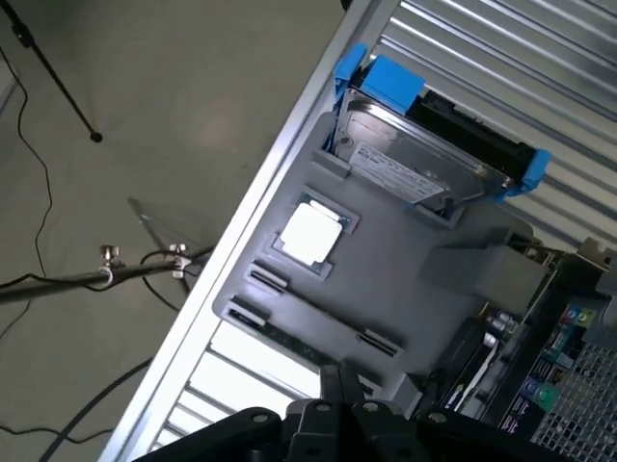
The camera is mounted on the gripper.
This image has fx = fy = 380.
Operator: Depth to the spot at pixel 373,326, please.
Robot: 0.330 m
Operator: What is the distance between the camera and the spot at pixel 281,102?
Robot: 1.199 m
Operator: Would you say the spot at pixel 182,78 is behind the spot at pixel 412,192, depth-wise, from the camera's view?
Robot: Yep
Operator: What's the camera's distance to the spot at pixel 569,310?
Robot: 0.312 m
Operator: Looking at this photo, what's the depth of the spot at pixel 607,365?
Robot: 0.256 m
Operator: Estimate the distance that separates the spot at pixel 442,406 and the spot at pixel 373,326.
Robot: 0.089 m
